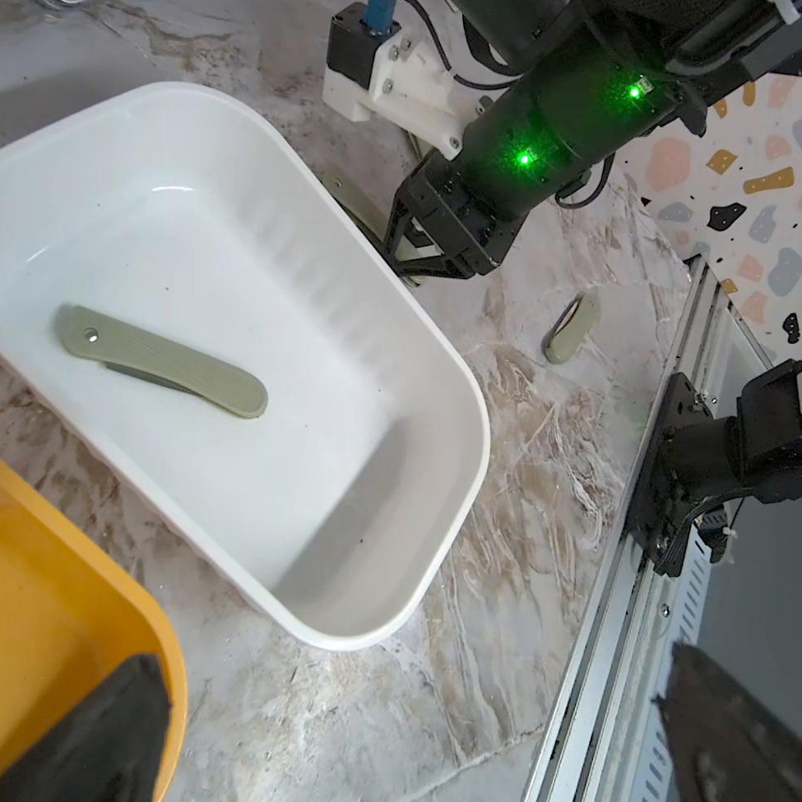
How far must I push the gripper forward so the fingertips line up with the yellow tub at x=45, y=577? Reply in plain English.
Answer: That'd be 0.099 m.
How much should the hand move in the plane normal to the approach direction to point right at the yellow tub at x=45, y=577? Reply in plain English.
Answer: Move 0.148 m to the left and 0.083 m down.
